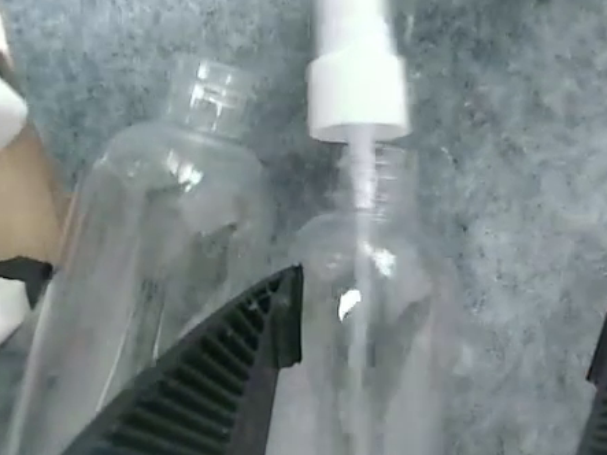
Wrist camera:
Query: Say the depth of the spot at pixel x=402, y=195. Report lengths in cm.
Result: 15.6
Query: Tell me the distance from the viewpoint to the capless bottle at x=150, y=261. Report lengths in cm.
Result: 13.9
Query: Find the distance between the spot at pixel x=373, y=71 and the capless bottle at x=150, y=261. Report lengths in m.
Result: 0.064
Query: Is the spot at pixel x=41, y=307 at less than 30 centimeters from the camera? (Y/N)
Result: Y
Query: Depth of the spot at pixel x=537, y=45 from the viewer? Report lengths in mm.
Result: 153
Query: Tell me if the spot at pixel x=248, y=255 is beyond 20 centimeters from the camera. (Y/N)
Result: N
